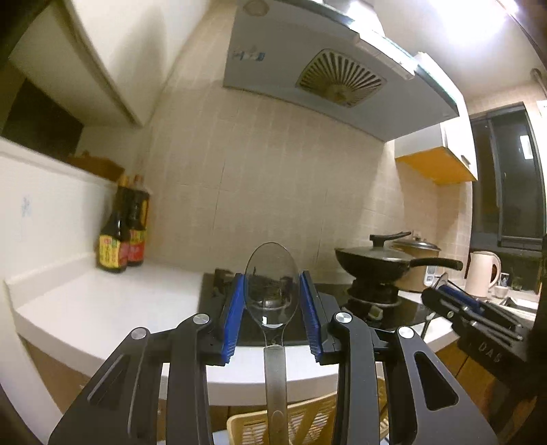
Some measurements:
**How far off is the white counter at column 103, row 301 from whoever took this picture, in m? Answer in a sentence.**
The range from the camera to the white counter at column 103, row 301 is 0.286 m.

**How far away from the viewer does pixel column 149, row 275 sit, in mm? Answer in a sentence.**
From the lens, pixel column 149, row 275 is about 516 mm away.

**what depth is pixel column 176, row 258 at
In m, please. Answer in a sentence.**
The estimated depth of pixel column 176, row 258 from the camera is 0.717 m.

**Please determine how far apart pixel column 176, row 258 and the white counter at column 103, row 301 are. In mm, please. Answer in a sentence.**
distance from pixel column 176, row 258 to the white counter at column 103, row 301 is roughly 433 mm

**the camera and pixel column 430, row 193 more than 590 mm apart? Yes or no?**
Yes

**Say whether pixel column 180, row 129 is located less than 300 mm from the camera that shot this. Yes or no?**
No

